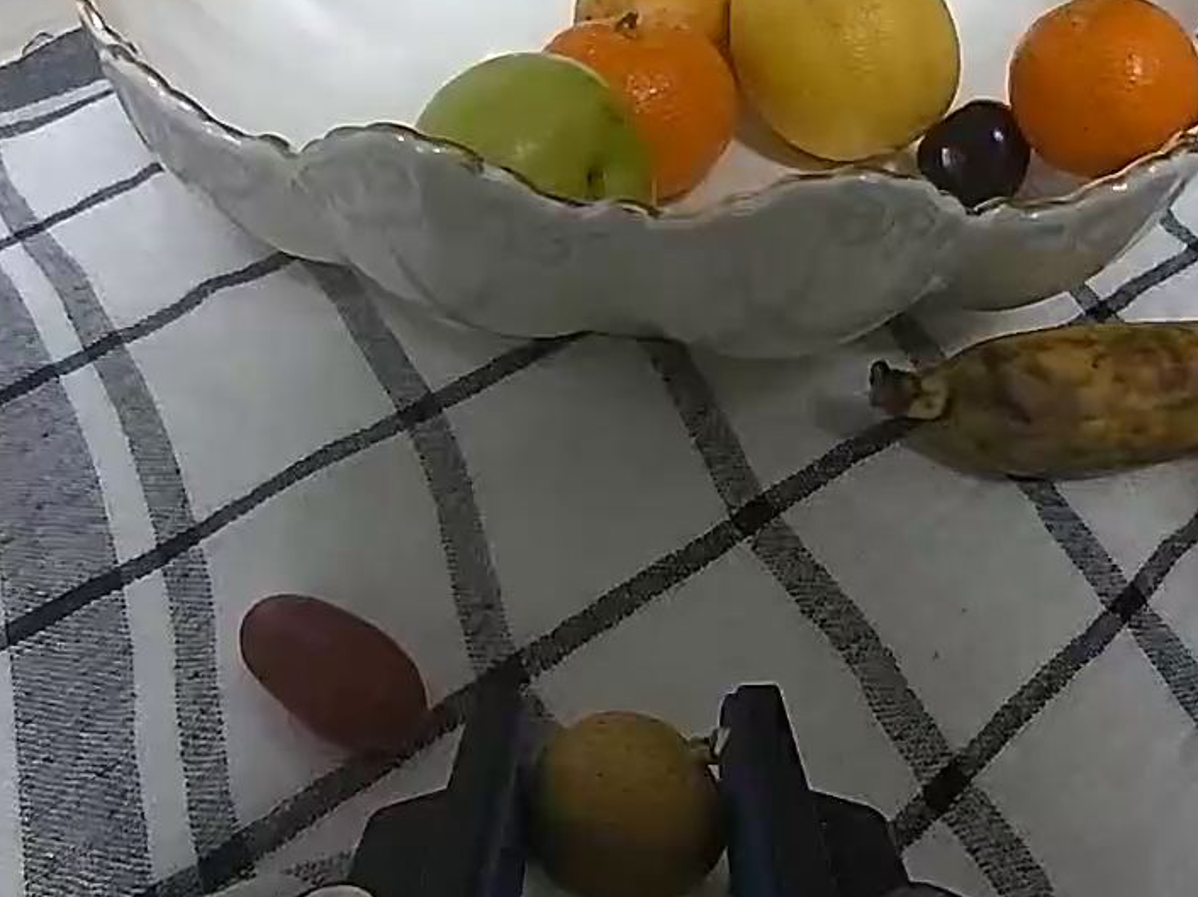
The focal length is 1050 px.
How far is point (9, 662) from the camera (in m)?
0.160
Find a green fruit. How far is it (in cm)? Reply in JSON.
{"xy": [537, 114], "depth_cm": 17.7}
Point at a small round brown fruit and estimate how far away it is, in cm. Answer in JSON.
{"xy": [340, 674], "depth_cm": 14.9}
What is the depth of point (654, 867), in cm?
10.1
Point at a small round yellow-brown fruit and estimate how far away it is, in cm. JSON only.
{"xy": [621, 787], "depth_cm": 10.1}
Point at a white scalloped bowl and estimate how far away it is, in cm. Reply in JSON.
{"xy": [301, 0], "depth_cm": 27.6}
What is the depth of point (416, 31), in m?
0.291
